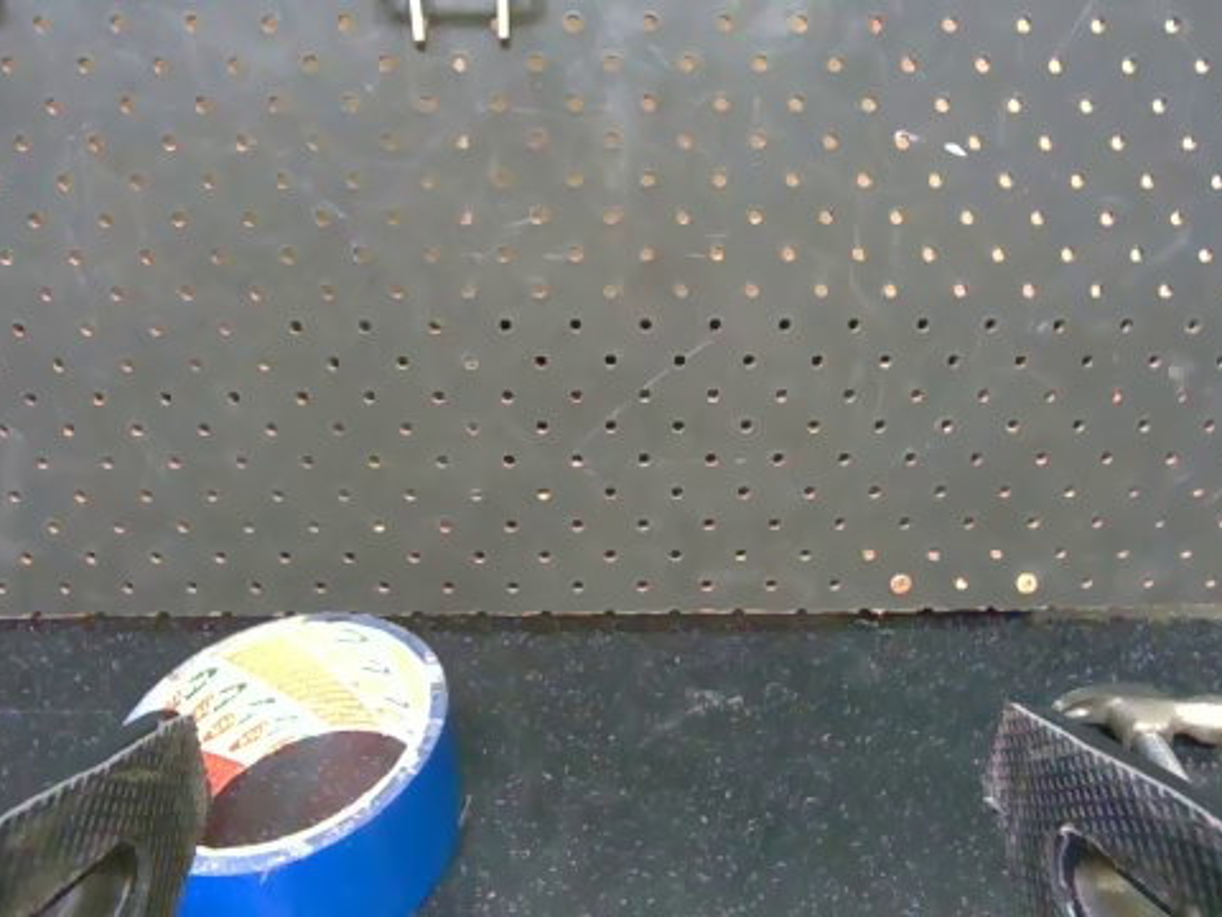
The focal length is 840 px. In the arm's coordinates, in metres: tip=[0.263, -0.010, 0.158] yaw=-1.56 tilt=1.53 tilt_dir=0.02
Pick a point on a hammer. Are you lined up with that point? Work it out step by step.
Hammer: at (1151, 722)
Spot straight below the gripper: below the image
Gap right in the image ≈ 0.178 m
Gap up in the image ≈ 0.125 m
Image right, in the arm's axes = (cos(yaw), sin(yaw)) = (cos(-1.56), sin(-1.56)) = (0.011, -1.000)
Image up, in the arm's axes = (-sin(yaw), cos(yaw)) = (1.000, 0.011)
Move = gap right × image right + gap up × image up = 0.178 × (0.011, -1.000) + 0.125 × (1.000, 0.011) = (0.127, -0.177) m
New position = tip + move = (0.263, -0.010) + (0.127, -0.177) = (0.390, -0.187) m
Length of the move = √(0.127² + (-0.177)²) = 0.218 m
Lined up (within 0.02 m)? 0.218 ≥ 0.02, so no
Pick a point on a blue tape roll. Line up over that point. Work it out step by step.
Blue tape roll: at (301, 742)
Spot straight below the gripper: below the image
Gap right in the image ≈ -0.101 m
Gap up in the image ≈ 0.117 m
Image right, in the arm's axes = (cos(yaw), sin(yaw)) = (cos(-1.56), sin(-1.56)) = (0.011, -1.000)
Image up, in the arm's axes = (-sin(yaw), cos(yaw)) = (1.000, 0.011)
Move = gap right × image right + gap up × image up = -0.101 × (0.011, -1.000) + 0.117 × (1.000, 0.011) = (0.116, 0.102) m
New position = tip + move = (0.263, -0.010) + (0.116, 0.102) = (0.379, 0.092) m
Length of the move = √(0.116² + 0.102²) = 0.154 m
Lined up before moving (within 0.02 m)? 0.154 ≥ 0.02, so no
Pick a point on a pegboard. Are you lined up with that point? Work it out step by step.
Pegboard: at (604, 334)
Spot straight below the gripper: below the image
Gap right in the image ≈ -0.004 m
Gap up in the image ≈ 0.217 m
Image right, in the arm's axes = (cos(yaw), sin(yaw)) = (cos(-1.56), sin(-1.56)) = (0.011, -1.000)
Image up, in the arm's axes = (-sin(yaw), cos(yaw)) = (1.000, 0.011)
Move = gap right × image right + gap up × image up = -0.004 × (0.011, -1.000) + 0.217 × (1.000, 0.011) = (0.217, 0.006) m
New position = tip + move = (0.263, -0.010) + (0.217, 0.006) = (0.480, -0.004) m
Length of the move = √(0.217² + 0.006²) = 0.217 m
Lined up (within 0.02 m)? 0.217 ≥ 0.02, so no
